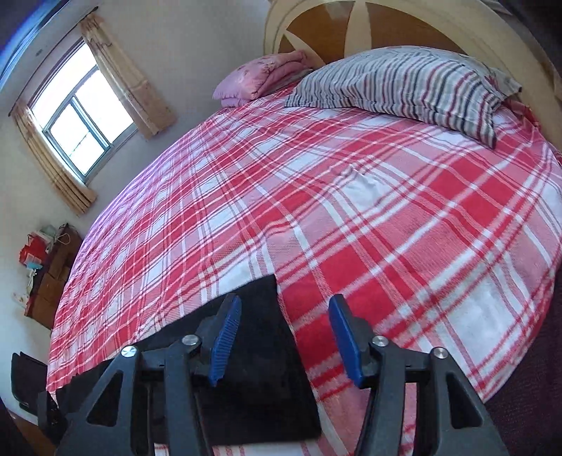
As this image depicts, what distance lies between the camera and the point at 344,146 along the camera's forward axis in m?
0.307

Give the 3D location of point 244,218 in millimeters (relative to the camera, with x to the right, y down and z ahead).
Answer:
(-56, -34, 308)

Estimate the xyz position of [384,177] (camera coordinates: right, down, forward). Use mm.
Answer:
(107, -68, 204)

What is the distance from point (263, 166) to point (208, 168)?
0.721 ft

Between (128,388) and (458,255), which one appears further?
(458,255)

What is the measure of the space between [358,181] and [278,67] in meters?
0.977

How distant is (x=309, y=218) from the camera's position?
224 millimetres

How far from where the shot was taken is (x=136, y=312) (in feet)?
0.999

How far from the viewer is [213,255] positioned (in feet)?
0.892

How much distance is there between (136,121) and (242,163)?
6.458 feet

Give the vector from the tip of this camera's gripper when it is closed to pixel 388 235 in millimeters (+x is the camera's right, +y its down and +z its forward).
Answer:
(83, -41, 30)

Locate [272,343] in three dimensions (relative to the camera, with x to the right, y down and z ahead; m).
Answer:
(-0.007, 0.075, 0.147)

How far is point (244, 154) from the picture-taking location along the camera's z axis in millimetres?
492

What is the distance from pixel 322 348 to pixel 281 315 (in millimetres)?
43

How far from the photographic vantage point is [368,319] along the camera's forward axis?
12.4 centimetres

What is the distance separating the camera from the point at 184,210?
1.480ft

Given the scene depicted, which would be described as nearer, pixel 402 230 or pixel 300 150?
pixel 402 230

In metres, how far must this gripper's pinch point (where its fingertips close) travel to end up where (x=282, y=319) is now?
0.037

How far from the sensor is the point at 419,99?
0.238 meters

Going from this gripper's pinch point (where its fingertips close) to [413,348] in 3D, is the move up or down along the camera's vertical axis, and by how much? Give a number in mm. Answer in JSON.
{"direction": "down", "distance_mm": 28}

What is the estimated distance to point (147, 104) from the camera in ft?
4.746

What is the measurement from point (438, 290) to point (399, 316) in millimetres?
31

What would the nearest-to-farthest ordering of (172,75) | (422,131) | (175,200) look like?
(422,131), (175,200), (172,75)

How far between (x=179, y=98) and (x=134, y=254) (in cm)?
198.8

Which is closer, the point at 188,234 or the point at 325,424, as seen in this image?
the point at 325,424

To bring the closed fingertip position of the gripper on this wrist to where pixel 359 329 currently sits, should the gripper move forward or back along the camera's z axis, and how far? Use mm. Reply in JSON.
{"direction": "back", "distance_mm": 43}

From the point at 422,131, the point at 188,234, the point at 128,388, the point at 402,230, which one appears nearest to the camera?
the point at 128,388
